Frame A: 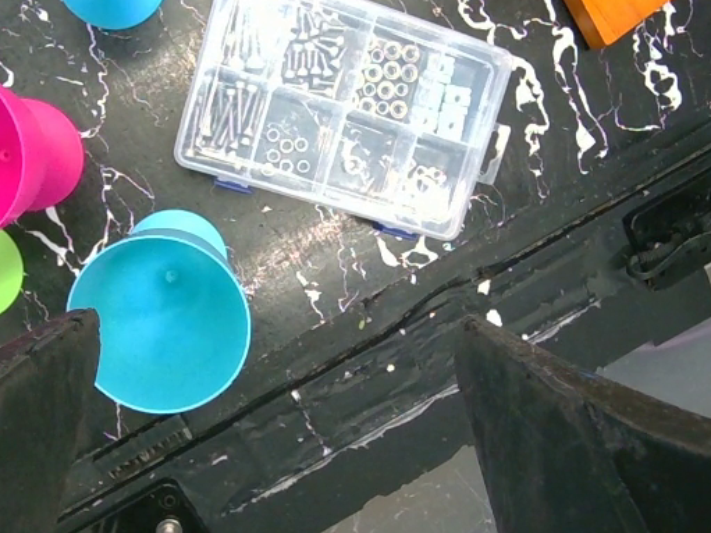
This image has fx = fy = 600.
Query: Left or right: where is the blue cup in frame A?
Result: left
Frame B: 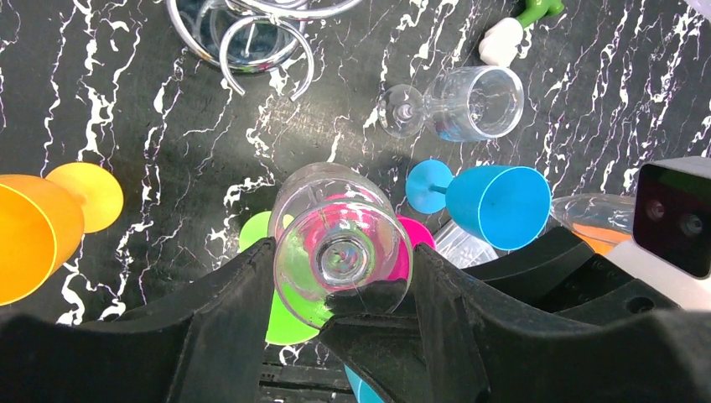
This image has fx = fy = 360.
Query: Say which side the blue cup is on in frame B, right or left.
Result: right
